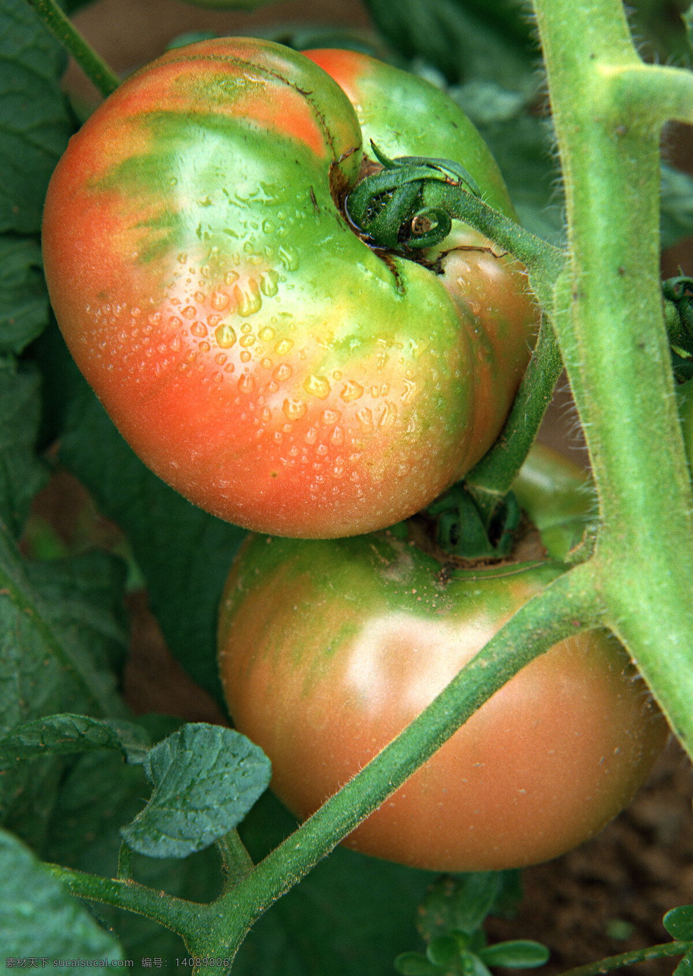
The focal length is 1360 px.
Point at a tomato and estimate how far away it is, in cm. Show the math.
Pixel: (281, 288)
Endpoints: (133, 77), (429, 499)
Span in the image = sqrt((429 - 133)**2 + (499 - 77)**2) = 515 px
Physical span ~ 8.5 cm
Distance from the camera = focal length * physical span / span in the image = 1360 * 8.5 / 515 = 22.4 cm
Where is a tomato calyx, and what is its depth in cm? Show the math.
Pixel: (405, 201)
Endpoints: (351, 223), (472, 177)
Span in the image = sqrt((472 - 351)**2 + (223 - 177)**2) = 129 px
Physical span ~ 2.2 cm
Distance from the camera = focal length * physical span / span in the image = 1360 * 2.2 / 129 = 23.2 cm
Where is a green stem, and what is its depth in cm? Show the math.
Pixel: (405, 753)
Endpoints: (203, 944), (589, 578)
Span in the image = sqrt((589 - 203)**2 + (944 - 578)**2) = 532 px
Physical span ~ 8.6 cm
Distance from the camera = focal length * physical span / span in the image = 1360 * 8.6 / 532 = 22.0 cm
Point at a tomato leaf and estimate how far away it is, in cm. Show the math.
Pixel: (197, 790)
Endpoints: (138, 851), (246, 740)
Span in the image = sqrt((246 - 138)**2 + (851 - 740)**2) = 155 px
Physical span ~ 2.5 cm
Distance from the camera = focal length * physical span / span in the image = 1360 * 2.5 / 155 = 21.9 cm
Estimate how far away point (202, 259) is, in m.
0.214
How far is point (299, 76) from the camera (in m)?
0.230
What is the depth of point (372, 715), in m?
0.249
